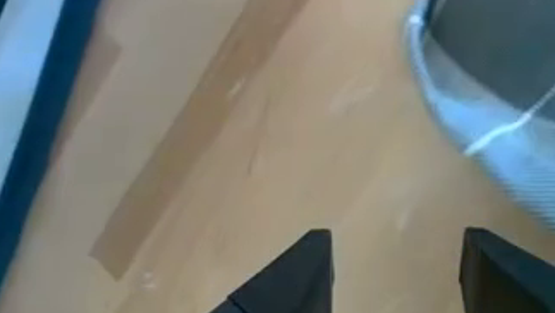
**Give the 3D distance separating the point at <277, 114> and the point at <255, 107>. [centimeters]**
The distance is about 0.7 cm.

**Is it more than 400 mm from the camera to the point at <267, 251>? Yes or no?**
no

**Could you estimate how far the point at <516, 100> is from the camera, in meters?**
Roughly 0.126 m from the viewpoint.

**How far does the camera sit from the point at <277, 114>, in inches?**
6.0 in.

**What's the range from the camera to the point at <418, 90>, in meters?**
Its depth is about 0.135 m.

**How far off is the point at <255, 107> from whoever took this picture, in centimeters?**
Estimated at 15.5 cm.

